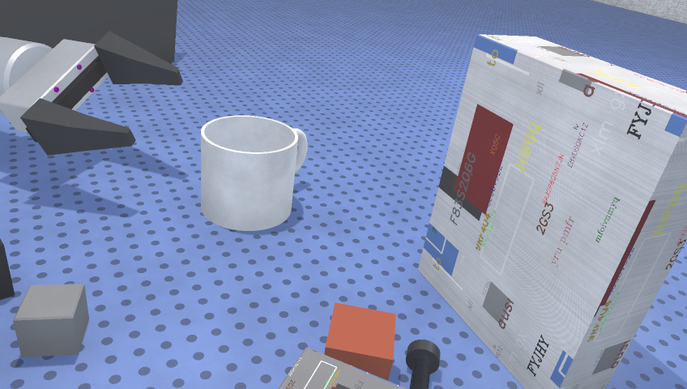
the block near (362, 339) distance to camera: 32.1 cm
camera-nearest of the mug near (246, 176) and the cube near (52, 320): the cube
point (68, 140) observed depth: 45.2 cm
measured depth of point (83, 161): 55.3 cm
